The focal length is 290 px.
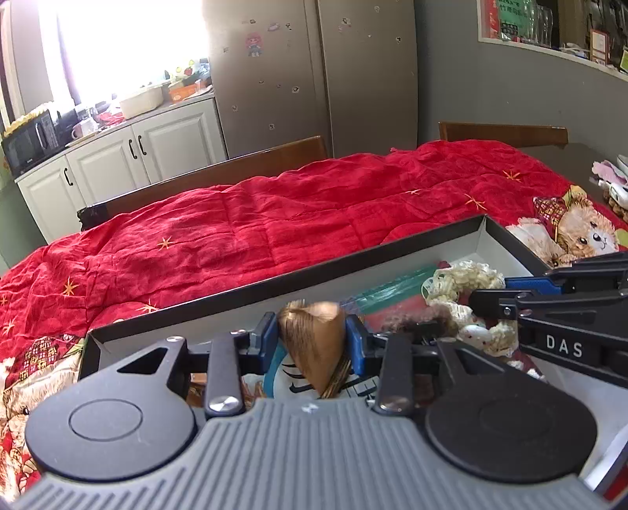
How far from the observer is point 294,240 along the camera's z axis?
0.272 metres

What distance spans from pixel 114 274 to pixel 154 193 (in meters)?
0.242

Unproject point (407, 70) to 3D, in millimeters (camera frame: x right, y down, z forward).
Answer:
(440, -819, 1105)

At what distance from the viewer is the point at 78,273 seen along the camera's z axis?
257 millimetres

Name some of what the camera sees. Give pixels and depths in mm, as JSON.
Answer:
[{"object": "brown foil snack packet", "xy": [312, 345], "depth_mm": 131}]

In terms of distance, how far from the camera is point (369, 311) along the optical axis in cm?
19.1

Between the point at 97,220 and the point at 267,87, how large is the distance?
0.856 metres

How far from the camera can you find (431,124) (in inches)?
49.95

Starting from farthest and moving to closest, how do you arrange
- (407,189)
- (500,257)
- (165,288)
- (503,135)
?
(503,135) → (407,189) → (165,288) → (500,257)

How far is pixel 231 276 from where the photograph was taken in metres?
0.242

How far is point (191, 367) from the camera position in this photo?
3.54 inches

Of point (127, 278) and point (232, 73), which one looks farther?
point (232, 73)

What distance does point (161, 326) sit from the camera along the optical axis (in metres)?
0.171

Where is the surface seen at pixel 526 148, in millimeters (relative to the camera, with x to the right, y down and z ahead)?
(456, -215, 468)

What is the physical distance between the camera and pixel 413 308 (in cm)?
18.7

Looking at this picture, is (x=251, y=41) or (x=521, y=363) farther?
(x=251, y=41)

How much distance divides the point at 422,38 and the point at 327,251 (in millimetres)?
1387

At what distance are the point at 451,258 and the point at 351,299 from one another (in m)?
0.091
